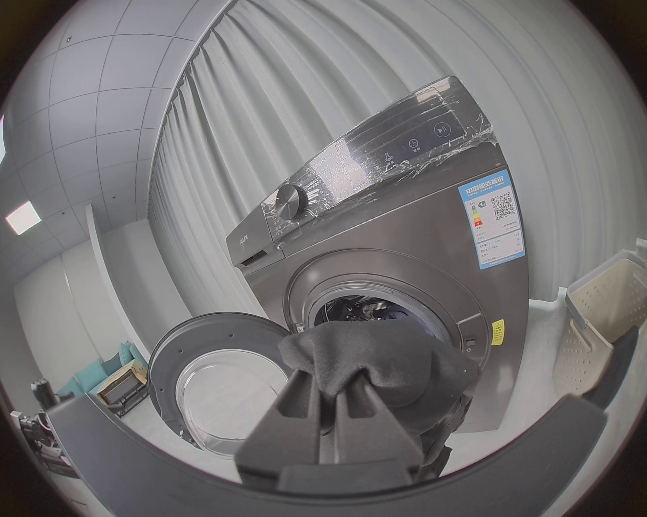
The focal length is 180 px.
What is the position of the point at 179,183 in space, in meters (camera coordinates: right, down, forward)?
(-1.597, -0.818, 1.504)

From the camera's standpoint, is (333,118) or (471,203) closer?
(471,203)

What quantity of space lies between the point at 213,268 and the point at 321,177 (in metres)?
1.81

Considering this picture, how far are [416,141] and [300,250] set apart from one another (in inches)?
9.72

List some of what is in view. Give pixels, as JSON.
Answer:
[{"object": "laundry basket", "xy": [607, 302]}]

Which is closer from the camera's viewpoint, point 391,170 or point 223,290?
point 391,170

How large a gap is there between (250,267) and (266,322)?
0.484 feet

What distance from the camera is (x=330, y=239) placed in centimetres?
27.9

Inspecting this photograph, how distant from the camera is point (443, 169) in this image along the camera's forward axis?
164 millimetres

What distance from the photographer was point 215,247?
146.4 cm

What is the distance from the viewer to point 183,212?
1.63m

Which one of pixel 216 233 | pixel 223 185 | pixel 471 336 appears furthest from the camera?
pixel 216 233

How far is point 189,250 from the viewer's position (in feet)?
6.07

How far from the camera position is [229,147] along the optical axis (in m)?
0.98

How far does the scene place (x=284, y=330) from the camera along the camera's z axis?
43.1cm

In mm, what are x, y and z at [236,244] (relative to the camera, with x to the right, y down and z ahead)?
(-227, -36, 426)

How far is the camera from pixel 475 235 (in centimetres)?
17.3

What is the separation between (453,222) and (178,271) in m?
3.51
